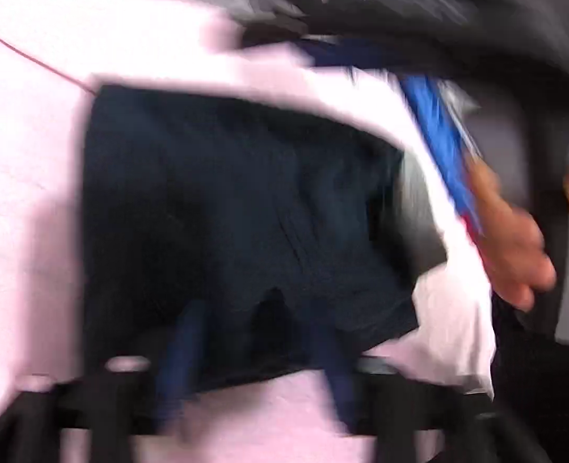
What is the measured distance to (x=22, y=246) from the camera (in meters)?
0.12

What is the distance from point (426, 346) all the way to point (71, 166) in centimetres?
30.7

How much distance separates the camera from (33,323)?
11.3cm

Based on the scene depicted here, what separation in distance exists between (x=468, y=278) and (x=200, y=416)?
0.37 metres

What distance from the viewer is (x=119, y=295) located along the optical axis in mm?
132

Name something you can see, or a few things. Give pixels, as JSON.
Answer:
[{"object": "dark navy pants", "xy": [241, 214]}]

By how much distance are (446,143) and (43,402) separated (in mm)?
644

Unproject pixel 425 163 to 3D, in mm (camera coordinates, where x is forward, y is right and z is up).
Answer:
(441, 211, 98)

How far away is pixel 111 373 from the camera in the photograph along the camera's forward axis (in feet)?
0.22

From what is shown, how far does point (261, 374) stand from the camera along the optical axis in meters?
0.16

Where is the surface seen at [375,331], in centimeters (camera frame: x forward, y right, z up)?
(21.4, 6.4, -6.9)

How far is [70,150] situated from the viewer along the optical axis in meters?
0.16

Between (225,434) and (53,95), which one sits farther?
(53,95)

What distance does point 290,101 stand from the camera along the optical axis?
0.30 m

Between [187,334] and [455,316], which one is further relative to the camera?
[455,316]

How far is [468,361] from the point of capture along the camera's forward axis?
29.5cm

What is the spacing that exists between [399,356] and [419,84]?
528mm
